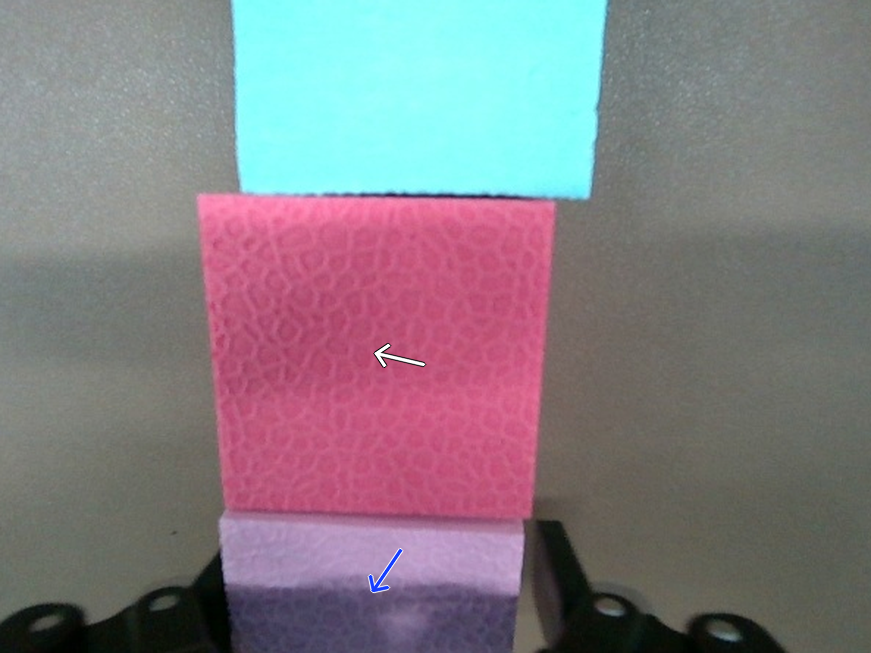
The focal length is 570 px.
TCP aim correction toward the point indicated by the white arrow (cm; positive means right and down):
(+0, -7)
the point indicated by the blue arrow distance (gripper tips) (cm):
6
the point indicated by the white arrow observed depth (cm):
10
